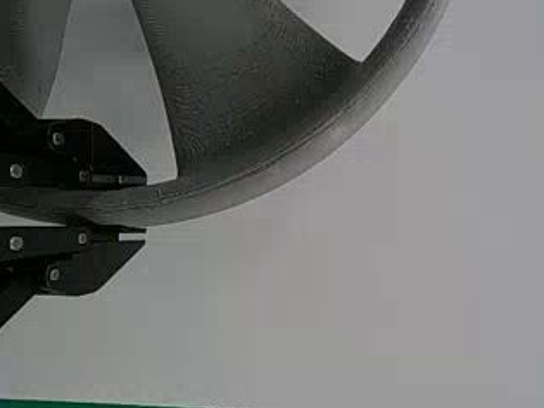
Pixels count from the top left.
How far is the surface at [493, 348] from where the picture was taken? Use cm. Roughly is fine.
Approximately 25 centimeters
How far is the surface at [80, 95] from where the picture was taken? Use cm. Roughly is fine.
Approximately 28 centimeters
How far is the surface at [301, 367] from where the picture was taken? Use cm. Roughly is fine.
Approximately 27 centimeters
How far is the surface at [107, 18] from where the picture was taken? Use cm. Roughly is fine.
Approximately 28 centimeters
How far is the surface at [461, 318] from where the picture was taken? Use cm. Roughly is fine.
Approximately 25 centimeters
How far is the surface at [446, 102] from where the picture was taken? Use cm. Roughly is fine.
Approximately 25 centimeters
